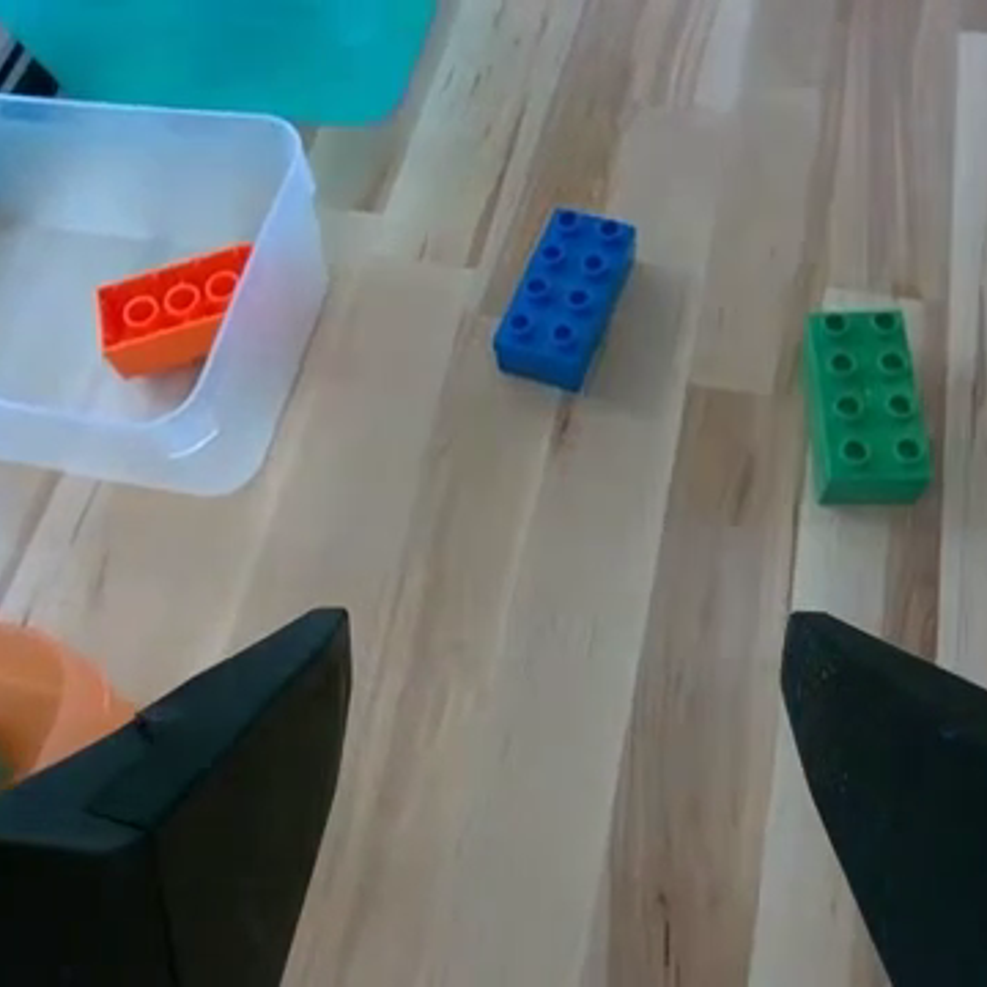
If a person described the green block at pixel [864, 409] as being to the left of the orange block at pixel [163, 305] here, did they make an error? Yes.
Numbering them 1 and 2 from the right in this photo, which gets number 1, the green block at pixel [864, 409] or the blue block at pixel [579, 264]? The green block.
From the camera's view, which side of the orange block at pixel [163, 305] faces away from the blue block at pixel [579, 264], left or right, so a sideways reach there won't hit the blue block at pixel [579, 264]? Left.
